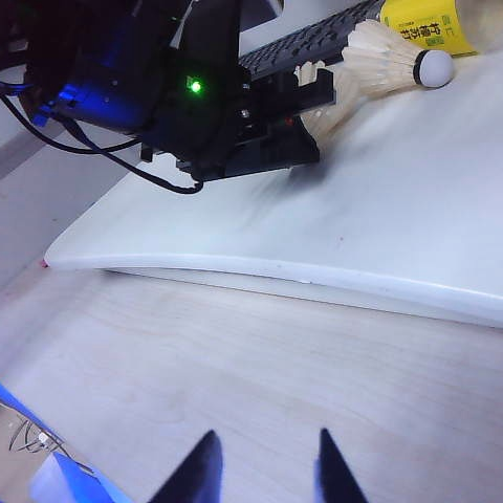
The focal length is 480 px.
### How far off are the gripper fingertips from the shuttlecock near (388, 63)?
0.343 meters

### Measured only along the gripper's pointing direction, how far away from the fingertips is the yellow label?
0.360 meters

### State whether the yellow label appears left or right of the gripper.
right

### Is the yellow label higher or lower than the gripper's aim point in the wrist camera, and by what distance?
0.036 meters up

